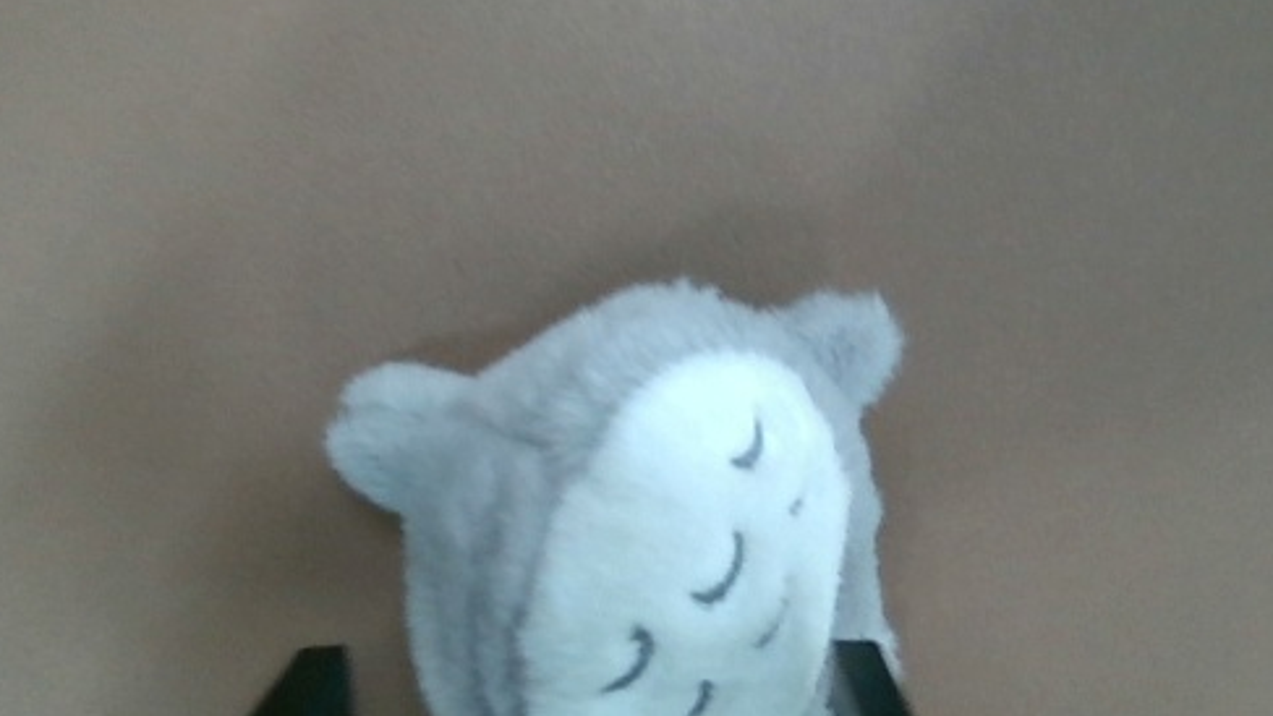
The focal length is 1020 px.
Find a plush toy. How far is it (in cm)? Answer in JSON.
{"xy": [636, 505], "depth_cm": 13.7}
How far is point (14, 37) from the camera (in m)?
0.202
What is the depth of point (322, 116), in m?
0.204
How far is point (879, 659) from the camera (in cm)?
14.4
